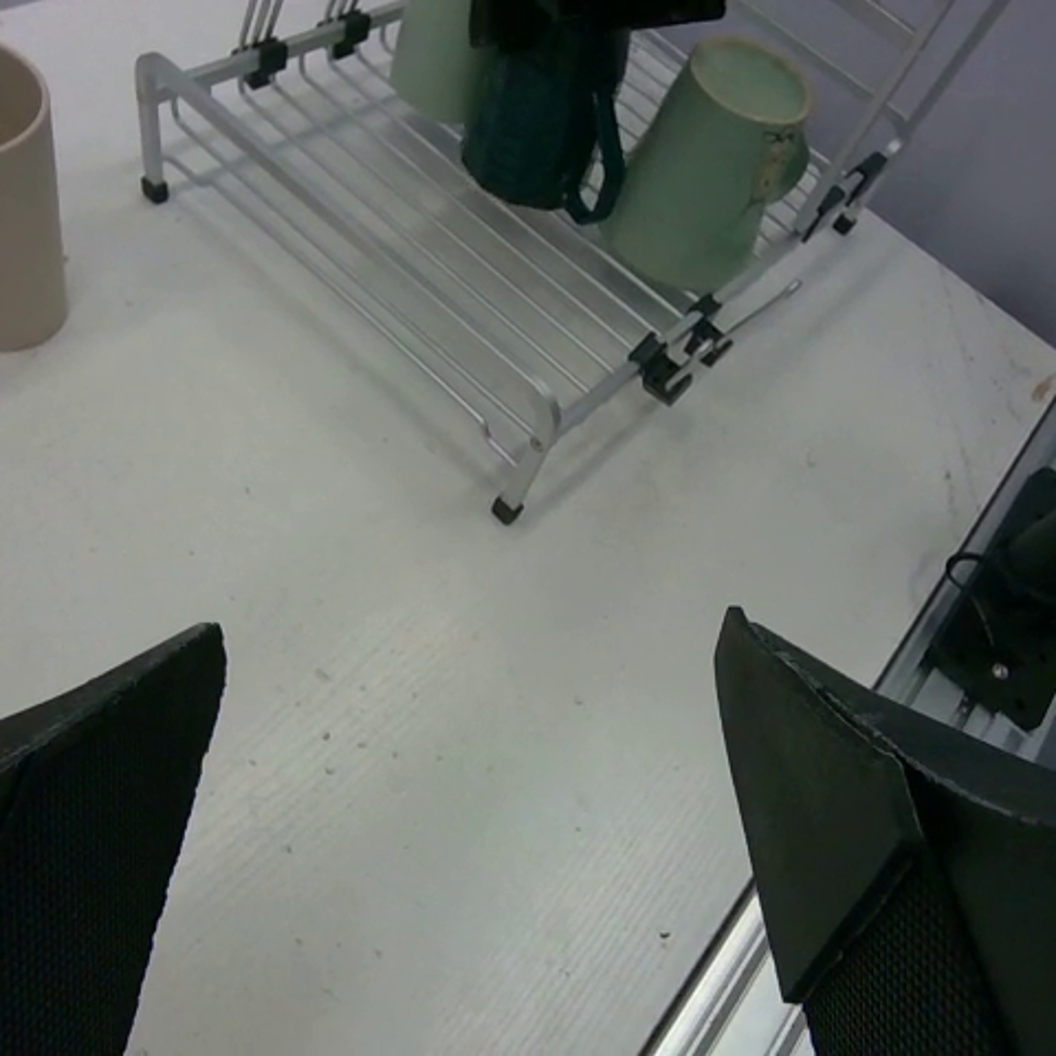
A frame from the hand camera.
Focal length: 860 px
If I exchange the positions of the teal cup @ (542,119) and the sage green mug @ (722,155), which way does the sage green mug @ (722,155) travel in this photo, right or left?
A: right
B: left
B
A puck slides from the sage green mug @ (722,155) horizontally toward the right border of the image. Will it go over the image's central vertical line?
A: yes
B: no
B
